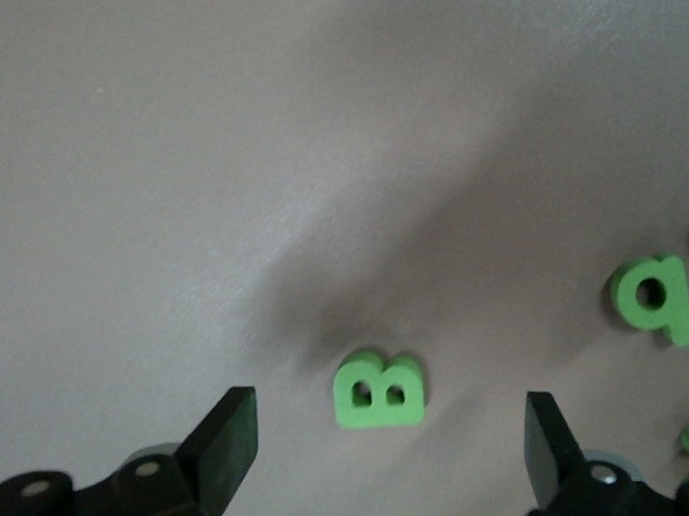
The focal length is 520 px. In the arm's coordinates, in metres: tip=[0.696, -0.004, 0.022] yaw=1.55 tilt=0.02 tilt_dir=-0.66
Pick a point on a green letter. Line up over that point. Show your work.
Green letter: at (373, 396)
Spot straight below the gripper: (394, 398)
Gap right in the picture ≈ -0.007 m
Gap up in the picture ≈ 0.001 m
Picture right, in the arm's axes = (cos(yaw), sin(yaw)) = (cos(1.55), sin(1.55)) = (0.021, 1.000)
Picture up, in the arm's axes = (-sin(yaw), cos(yaw)) = (-1.000, 0.021)
Move = gap right × picture right + gap up × picture up = -0.007 × (0.021, 1.000) + 0.001 × (-1.000, 0.021) = (-0.001, -0.007) m
Target = tip + move = (0.696, -0.004) + (-0.001, -0.007) = (0.695, -0.011) m
Length of the move = √((-0.001)² + (-0.007)²) = 0.007 m
Already lined up (within 0.02 m)? 0.007 < 0.02, so yes
